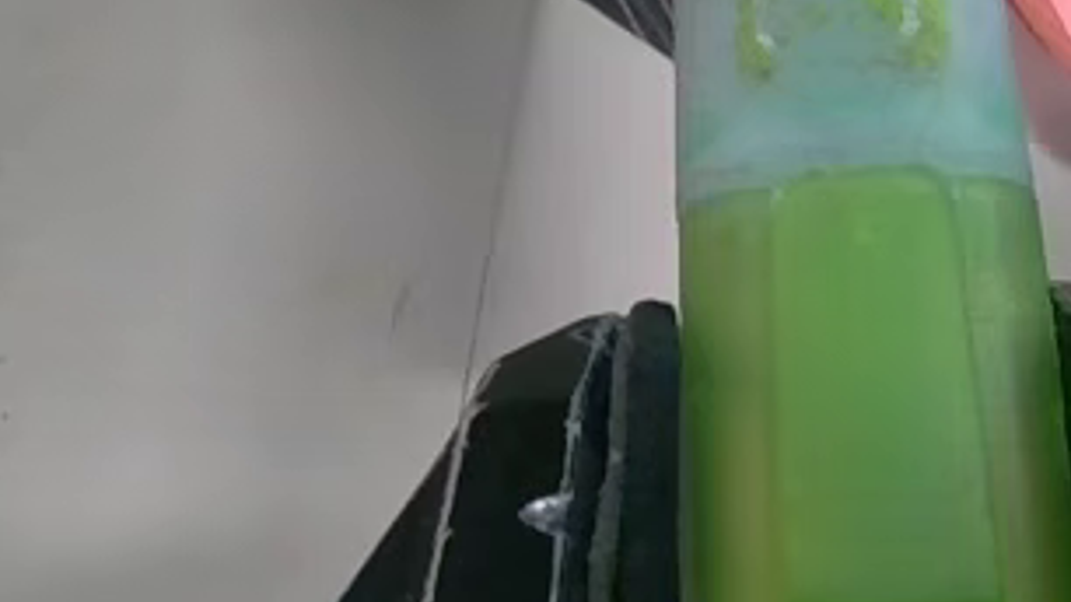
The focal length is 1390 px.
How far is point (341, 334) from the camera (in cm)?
22.6
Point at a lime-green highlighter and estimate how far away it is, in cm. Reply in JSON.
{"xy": [890, 575], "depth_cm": 7.8}
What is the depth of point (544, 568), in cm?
6.5
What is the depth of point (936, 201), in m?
0.087
